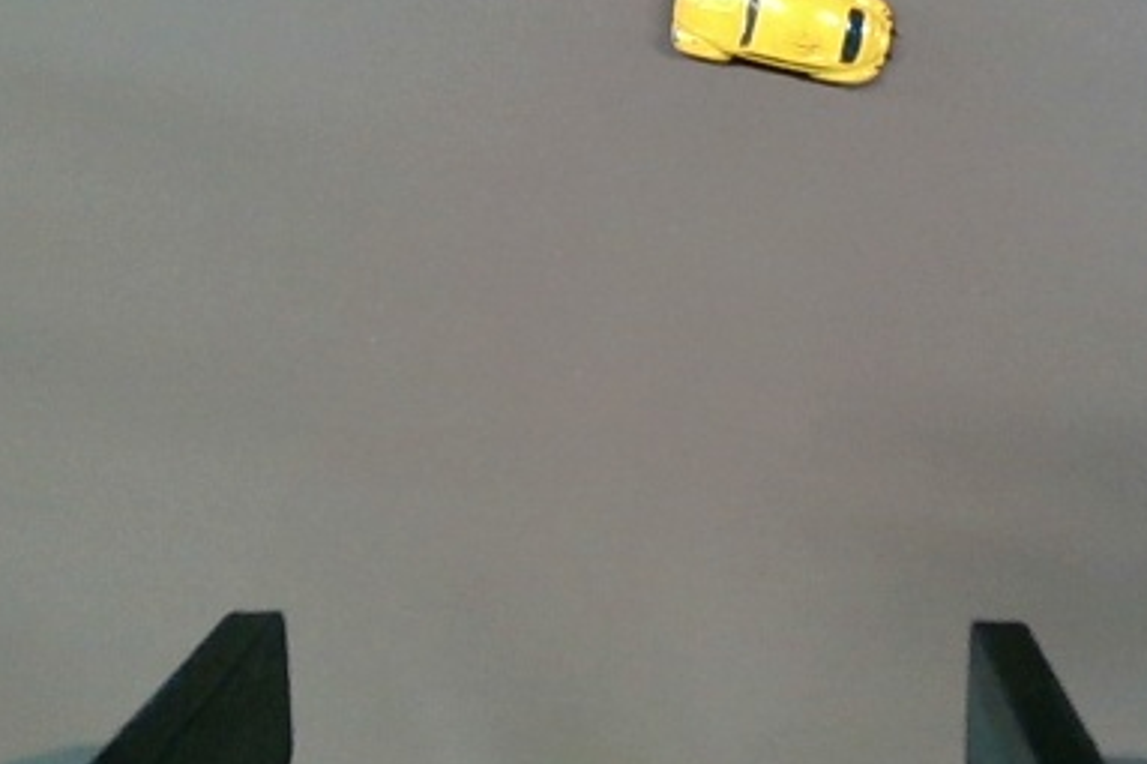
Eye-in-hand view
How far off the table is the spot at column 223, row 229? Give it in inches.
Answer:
0.0 in.
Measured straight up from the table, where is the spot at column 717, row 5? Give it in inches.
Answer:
1.1 in.
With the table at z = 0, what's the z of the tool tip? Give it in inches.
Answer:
17.3 in.
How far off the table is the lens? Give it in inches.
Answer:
23.3 in.
